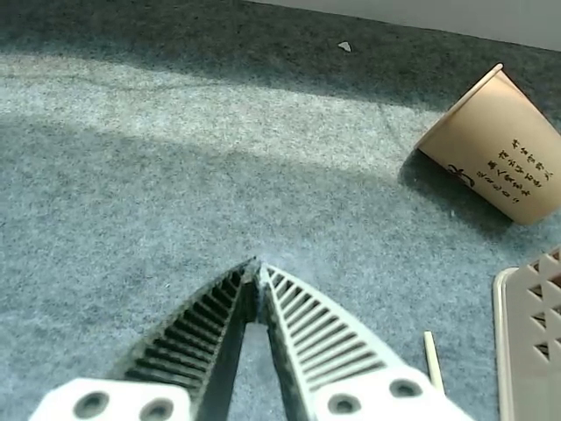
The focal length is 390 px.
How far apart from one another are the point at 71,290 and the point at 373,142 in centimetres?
21.6

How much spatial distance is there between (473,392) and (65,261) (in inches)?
9.07

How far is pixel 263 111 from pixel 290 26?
102 mm

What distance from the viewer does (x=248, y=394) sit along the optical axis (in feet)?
0.644

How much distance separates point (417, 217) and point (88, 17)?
11.42 inches

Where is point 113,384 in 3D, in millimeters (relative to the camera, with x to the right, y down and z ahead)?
(-31, 32, 74)

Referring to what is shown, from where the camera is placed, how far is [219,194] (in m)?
0.250

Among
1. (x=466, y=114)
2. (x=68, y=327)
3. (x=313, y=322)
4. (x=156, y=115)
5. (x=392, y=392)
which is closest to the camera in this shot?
(x=392, y=392)

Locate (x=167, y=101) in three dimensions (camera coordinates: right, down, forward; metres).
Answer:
(-0.080, -0.077, 0.281)

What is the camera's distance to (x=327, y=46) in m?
0.334

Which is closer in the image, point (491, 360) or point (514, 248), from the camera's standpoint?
point (491, 360)

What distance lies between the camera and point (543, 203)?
236 mm

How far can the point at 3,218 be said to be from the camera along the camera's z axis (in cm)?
22.3

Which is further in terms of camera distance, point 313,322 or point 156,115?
point 156,115

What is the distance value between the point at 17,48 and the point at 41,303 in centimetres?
19.7

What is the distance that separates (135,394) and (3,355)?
16.3 cm

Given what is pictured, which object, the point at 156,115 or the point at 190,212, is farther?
the point at 156,115

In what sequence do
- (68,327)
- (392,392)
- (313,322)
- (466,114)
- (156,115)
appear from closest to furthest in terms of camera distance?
(392,392) → (313,322) → (68,327) → (466,114) → (156,115)

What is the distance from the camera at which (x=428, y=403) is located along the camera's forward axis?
7.2 centimetres

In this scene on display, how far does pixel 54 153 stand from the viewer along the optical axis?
248 millimetres

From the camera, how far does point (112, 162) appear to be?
9.87 inches

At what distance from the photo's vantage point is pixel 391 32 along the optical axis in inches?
13.98

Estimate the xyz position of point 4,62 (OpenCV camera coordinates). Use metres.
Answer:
(-0.195, -0.104, 0.278)
